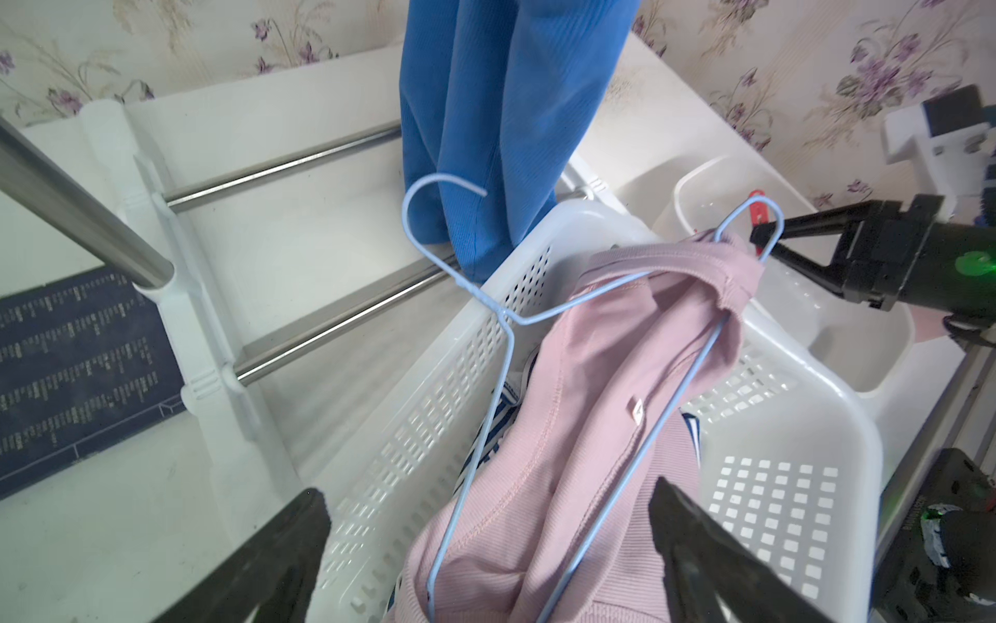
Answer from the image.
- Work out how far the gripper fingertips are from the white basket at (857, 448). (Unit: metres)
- It's 0.27 metres.
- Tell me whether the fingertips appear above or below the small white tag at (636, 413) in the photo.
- The fingertips appear below the small white tag at (636, 413) in the photo.
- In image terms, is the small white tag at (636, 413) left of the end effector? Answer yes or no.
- No
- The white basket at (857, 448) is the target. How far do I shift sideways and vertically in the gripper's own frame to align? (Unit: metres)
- Shift 0.24 metres right and 0.09 metres down.
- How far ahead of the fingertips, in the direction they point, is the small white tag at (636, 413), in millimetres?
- Something like 107 millimetres.
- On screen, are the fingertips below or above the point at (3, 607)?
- The fingertips appear above the point at (3, 607) in the photo.
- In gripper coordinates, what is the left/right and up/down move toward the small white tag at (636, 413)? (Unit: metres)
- You'd move 0.09 metres right and 0.07 metres down.
